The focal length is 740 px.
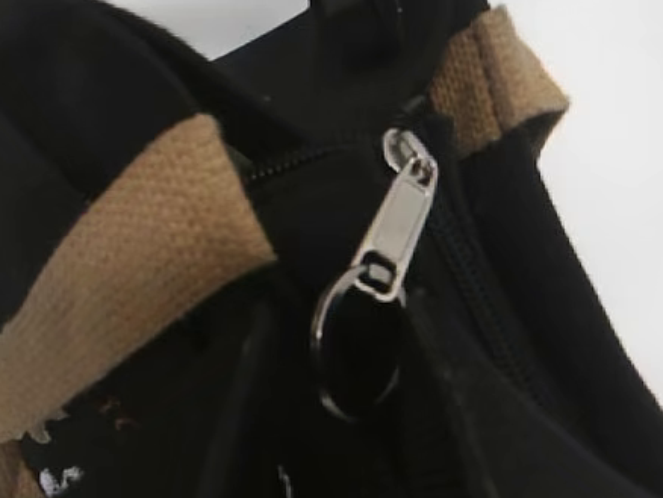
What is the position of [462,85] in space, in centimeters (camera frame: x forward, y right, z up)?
(16.2, 2.9, 3.6)

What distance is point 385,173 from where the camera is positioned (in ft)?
0.409

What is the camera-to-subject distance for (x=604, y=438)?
133 millimetres

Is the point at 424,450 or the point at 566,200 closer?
the point at 424,450

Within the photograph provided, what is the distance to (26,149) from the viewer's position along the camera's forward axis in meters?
0.141

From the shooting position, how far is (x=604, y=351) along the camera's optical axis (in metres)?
0.135

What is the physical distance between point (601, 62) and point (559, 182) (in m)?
0.074

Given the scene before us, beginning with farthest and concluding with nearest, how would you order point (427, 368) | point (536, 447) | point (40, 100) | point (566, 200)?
point (566, 200)
point (40, 100)
point (427, 368)
point (536, 447)

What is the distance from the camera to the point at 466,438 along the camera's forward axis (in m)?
0.082

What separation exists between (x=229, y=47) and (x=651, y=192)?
22.4 centimetres

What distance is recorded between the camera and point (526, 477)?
73 millimetres

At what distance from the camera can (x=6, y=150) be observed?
0.474 ft

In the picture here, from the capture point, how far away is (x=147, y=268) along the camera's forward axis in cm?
11.1

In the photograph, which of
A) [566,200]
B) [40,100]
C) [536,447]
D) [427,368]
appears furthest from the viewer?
[566,200]

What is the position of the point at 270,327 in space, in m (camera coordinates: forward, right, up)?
(0.108, -0.009, -0.011)

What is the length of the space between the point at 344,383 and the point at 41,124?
0.074m

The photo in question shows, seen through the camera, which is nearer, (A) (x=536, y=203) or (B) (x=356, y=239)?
(B) (x=356, y=239)

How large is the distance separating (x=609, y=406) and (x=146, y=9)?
0.827 feet

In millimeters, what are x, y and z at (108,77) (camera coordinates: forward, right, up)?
(125, -37, 29)

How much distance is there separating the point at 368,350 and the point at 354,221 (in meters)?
0.021

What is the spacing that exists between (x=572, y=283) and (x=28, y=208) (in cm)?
10.6

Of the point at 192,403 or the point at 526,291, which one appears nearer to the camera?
the point at 192,403

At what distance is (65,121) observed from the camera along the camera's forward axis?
0.133 meters
